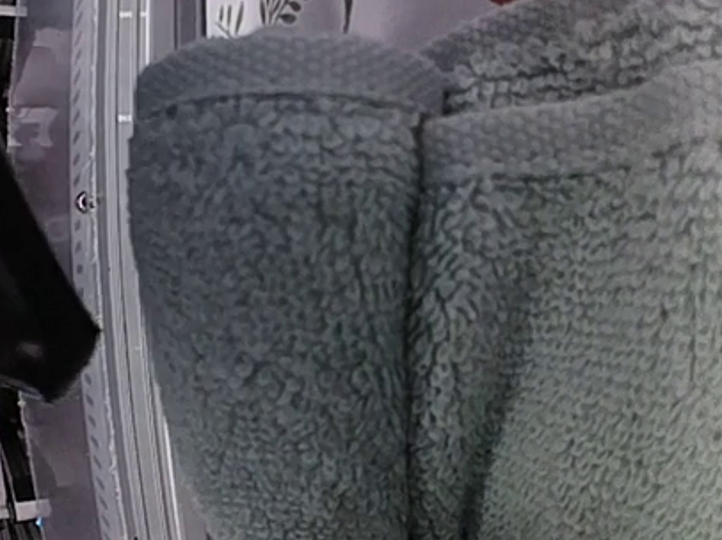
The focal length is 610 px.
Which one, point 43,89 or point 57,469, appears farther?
point 57,469

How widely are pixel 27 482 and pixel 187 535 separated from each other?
0.538 meters

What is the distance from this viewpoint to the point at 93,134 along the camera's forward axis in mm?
244

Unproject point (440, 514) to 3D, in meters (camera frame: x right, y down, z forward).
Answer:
(0.010, 0.030, 0.071)

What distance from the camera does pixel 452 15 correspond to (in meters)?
0.086

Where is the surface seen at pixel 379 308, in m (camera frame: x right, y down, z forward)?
(0.002, 0.004, 0.064)

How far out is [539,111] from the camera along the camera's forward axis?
0.206 feet

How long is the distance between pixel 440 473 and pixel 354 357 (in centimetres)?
1.9

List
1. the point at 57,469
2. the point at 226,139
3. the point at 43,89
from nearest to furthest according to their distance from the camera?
the point at 226,139 < the point at 43,89 < the point at 57,469

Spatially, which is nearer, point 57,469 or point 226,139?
point 226,139

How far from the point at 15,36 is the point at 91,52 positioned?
0.468m

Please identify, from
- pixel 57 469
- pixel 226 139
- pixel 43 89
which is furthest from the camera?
pixel 57 469

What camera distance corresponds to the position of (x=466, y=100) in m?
0.071

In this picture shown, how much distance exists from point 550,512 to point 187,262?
5.0 cm

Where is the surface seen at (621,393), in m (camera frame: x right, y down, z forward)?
(0.027, 0.013, 0.059)

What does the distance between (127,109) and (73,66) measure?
103mm

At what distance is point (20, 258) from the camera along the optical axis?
3.59 inches

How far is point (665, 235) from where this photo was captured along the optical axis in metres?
0.055

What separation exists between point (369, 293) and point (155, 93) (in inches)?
1.23

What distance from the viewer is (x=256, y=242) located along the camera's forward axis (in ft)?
0.196

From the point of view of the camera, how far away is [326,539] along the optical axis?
6.6 cm

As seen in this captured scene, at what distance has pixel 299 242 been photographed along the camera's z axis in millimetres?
60

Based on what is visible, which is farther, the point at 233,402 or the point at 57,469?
the point at 57,469
